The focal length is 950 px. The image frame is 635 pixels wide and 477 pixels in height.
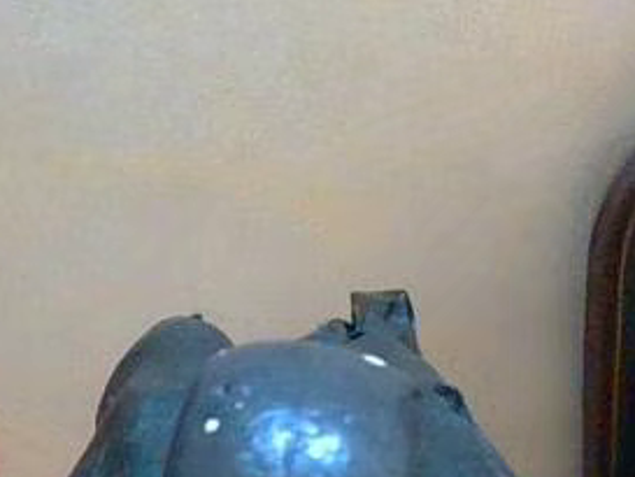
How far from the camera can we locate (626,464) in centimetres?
66.8

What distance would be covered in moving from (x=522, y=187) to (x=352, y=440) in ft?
1.87

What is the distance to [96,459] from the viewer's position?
0.07 meters

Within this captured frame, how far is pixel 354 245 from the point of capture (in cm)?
61.3

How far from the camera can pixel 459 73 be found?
569 mm

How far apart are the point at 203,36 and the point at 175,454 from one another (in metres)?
0.48

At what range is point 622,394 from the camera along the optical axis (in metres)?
0.64

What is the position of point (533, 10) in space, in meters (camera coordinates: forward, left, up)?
(0.559, -0.120, 0.127)

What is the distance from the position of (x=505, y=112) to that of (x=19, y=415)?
0.38 m

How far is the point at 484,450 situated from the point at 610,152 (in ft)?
1.88

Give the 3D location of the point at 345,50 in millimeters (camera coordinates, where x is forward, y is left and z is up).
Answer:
(547, -15, 106)

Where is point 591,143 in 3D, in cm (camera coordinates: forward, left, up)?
(61.2, -16.7, 5.8)

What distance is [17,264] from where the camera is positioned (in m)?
0.58

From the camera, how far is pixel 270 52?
0.54 m

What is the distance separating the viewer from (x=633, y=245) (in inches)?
22.68

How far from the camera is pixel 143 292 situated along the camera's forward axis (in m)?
0.61

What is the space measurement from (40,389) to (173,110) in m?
0.23

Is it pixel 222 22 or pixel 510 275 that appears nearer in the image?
pixel 222 22

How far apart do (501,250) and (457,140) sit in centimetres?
8.9
